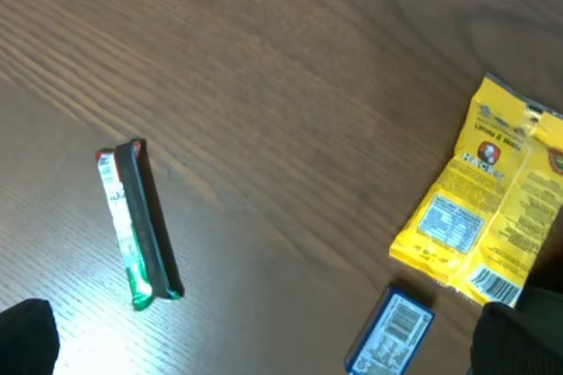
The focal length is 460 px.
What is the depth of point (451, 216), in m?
0.359
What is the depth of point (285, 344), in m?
0.378
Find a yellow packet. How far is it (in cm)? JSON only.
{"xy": [471, 238], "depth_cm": 35.8}
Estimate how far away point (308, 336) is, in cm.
37.9
